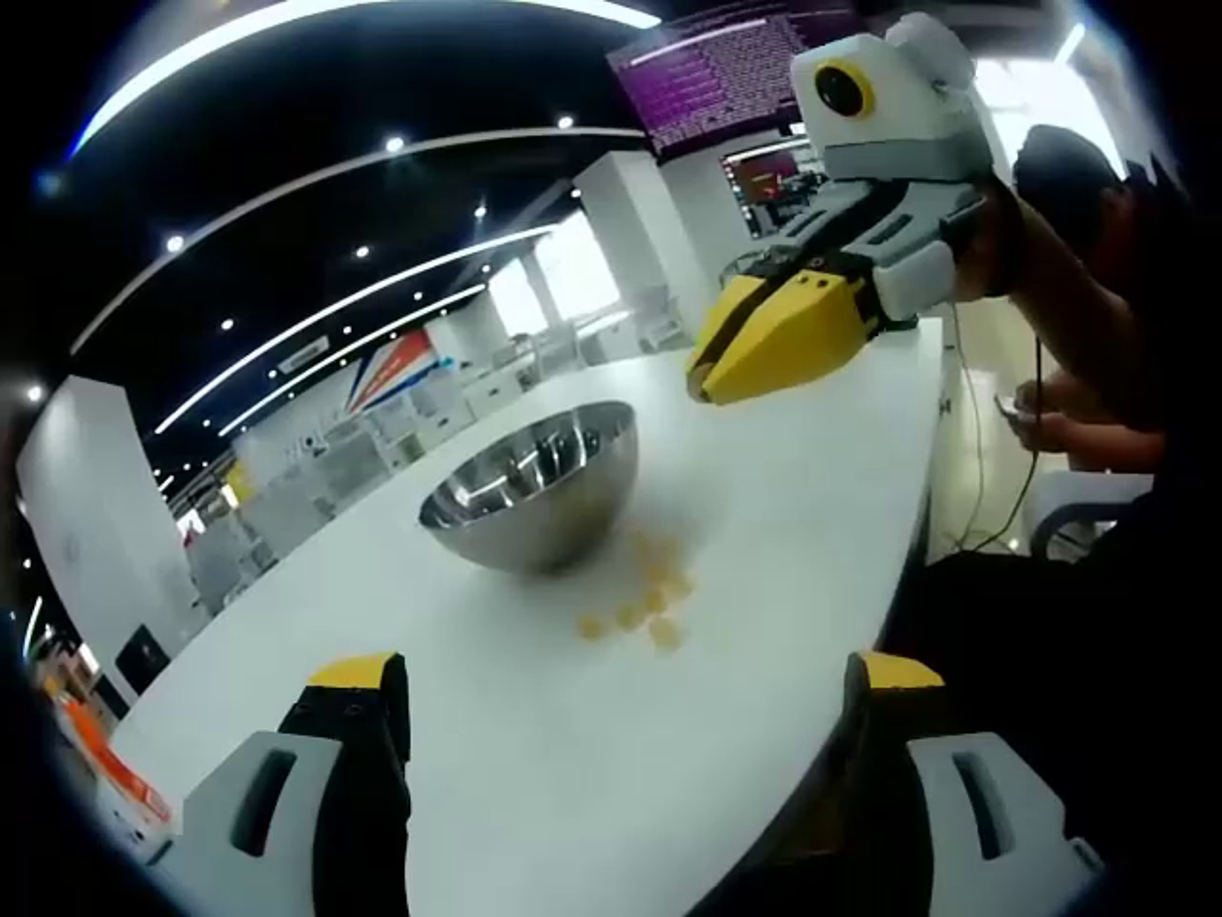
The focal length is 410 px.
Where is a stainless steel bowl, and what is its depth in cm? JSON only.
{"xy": [541, 495], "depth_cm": 24.3}
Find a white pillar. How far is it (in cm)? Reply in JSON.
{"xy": [638, 228], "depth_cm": 381.4}
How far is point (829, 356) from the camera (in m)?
0.110
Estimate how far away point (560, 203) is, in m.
4.494
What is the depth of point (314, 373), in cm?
536.2
